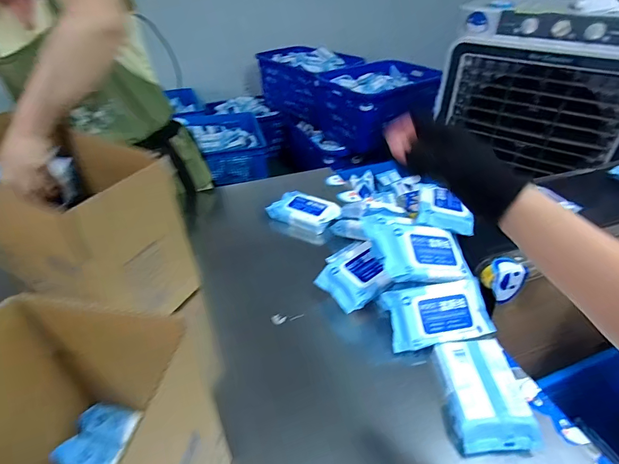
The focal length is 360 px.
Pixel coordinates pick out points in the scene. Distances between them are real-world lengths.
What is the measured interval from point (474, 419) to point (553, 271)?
0.296 metres

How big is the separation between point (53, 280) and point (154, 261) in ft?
0.620

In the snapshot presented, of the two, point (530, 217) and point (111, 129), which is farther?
point (111, 129)

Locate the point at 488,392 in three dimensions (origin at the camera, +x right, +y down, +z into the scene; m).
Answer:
(0.261, 0.234, 0.519)

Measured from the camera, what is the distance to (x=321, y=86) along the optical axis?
8.146 ft

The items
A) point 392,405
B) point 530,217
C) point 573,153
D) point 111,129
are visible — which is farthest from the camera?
point 573,153

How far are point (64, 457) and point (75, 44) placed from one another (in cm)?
64.0

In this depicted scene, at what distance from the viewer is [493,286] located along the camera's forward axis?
642 millimetres

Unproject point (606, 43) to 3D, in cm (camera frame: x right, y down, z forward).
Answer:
(97.0, -61.6, 116.3)

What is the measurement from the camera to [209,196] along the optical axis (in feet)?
3.665

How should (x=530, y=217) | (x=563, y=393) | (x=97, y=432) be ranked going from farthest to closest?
(x=563, y=393)
(x=97, y=432)
(x=530, y=217)

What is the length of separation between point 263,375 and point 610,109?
4.688ft

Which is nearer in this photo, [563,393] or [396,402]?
[396,402]

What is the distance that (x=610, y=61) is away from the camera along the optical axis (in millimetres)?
1190

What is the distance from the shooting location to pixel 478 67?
142.1cm

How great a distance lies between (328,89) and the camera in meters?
2.402

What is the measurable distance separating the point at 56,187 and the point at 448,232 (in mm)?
749

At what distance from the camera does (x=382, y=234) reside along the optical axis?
626mm

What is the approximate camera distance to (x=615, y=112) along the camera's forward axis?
1.217 m

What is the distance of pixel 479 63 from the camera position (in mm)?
1413

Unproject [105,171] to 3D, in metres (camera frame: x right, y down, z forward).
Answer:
(-0.403, -0.119, 0.704)

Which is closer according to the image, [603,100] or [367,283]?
[367,283]

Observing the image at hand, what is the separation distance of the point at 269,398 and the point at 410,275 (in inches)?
12.70
